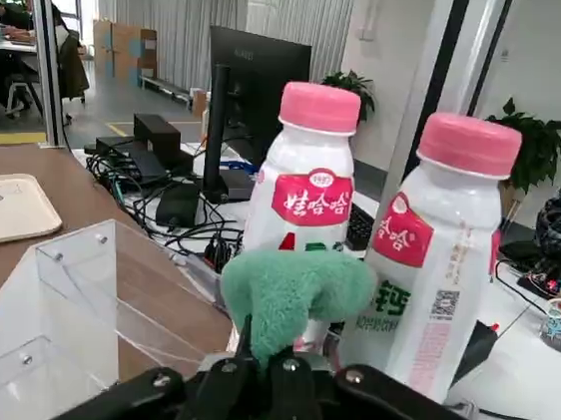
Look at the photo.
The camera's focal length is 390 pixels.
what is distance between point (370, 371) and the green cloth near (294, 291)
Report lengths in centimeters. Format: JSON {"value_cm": 3.8}
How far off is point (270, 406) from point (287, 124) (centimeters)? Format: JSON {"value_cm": 12.7}
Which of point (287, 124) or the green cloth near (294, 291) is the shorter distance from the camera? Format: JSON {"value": "green cloth near (294, 291)"}
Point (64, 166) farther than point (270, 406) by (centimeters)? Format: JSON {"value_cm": 94.6}
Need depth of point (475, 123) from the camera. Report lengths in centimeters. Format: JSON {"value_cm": 16.2}
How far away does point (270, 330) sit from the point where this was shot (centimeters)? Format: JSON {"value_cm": 12.5}
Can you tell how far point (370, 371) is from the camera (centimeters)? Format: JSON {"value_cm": 10.9}
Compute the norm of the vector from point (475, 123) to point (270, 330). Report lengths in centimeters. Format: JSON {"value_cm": 12.1}
